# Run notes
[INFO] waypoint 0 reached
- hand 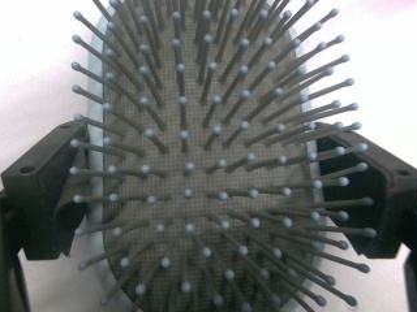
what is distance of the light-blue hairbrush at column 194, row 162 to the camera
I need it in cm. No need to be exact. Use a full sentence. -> The distance between the lens and the light-blue hairbrush at column 194, row 162 is 8cm.
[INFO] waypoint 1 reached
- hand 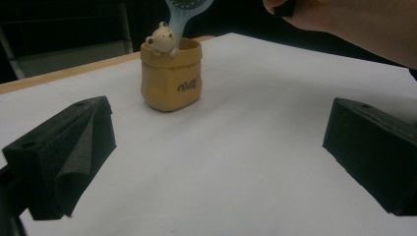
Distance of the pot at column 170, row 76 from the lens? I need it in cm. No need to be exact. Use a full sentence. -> Seen from the camera, the pot at column 170, row 76 lies at a depth of 25cm.
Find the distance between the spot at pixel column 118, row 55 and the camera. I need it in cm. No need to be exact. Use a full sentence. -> From the lens, the spot at pixel column 118, row 55 is about 177cm away.
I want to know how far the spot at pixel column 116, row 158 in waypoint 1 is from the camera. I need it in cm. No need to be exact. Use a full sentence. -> The distance from the camera to the spot at pixel column 116, row 158 in waypoint 1 comes out to 21cm.
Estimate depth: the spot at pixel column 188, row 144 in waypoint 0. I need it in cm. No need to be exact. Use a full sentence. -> The spot at pixel column 188, row 144 in waypoint 0 has a depth from the camera of 8cm.
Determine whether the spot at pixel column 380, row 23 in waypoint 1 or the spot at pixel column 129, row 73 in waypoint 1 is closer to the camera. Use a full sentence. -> In the depth comparison of the spot at pixel column 380, row 23 in waypoint 1 and the spot at pixel column 129, row 73 in waypoint 1, the closer one is the spot at pixel column 380, row 23 in waypoint 1.
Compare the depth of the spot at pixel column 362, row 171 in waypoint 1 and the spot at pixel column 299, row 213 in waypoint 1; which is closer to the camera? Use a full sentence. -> Comparing how far the spot at pixel column 362, row 171 in waypoint 1 and the spot at pixel column 299, row 213 in waypoint 1 are from the camera, the nearer is the spot at pixel column 362, row 171 in waypoint 1.
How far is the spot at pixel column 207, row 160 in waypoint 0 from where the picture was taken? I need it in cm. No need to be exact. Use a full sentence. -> The spot at pixel column 207, row 160 in waypoint 0 sits 8cm from the camera.
